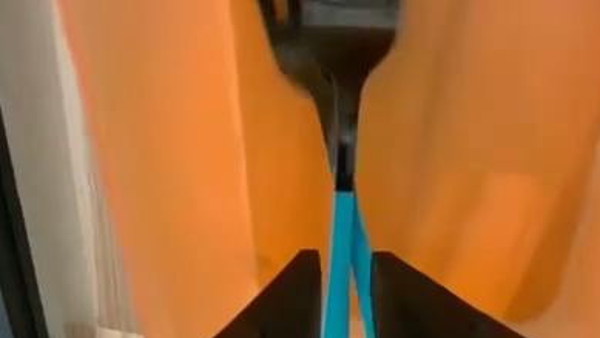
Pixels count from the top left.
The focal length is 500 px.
[request] From where this photo was taken, how far away is the blue-handled fork @ [338, 133]?
Options: 14 centimetres | 10 centimetres | 20 centimetres
[reply] 14 centimetres
[request] whats closer to the camera the point at [599, 260] or the point at [458, 27]
Options: the point at [599, 260] | the point at [458, 27]
[reply] the point at [458, 27]
[request] Between the point at [219, 337] and the point at [295, 207], how far is it?
Options: 5 centimetres | 10 centimetres
[reply] 10 centimetres
[request] Estimate, in the real 3D scene, the distance from the point at [281, 318] to the blue-handled fork @ [338, 133].
Options: 8 centimetres | 4 centimetres
[reply] 8 centimetres
[request] Which is nearer to the camera, would you say: the point at [219, 337] or the point at [395, 232]?
Options: the point at [395, 232] | the point at [219, 337]
[reply] the point at [219, 337]
[request] How much is the distance from the point at [395, 232] to the point at [599, 260]?
Options: 7 centimetres | 4 centimetres | 13 centimetres
[reply] 7 centimetres
